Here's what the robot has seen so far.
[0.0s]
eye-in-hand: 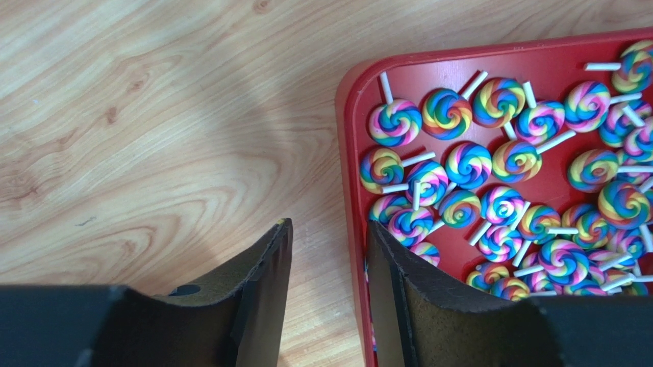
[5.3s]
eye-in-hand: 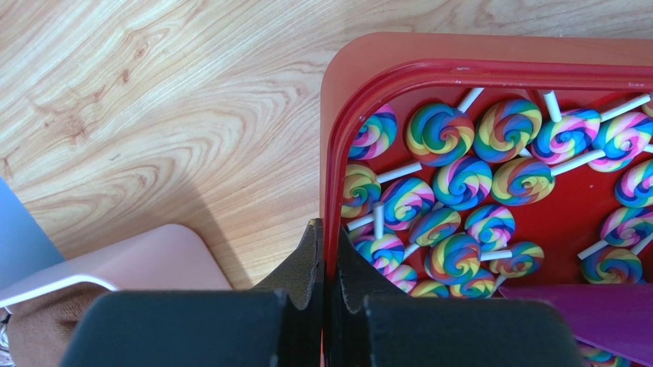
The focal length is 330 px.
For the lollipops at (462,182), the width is 2.8 centimetres.
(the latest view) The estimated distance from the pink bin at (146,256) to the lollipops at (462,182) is 20.3 centimetres.
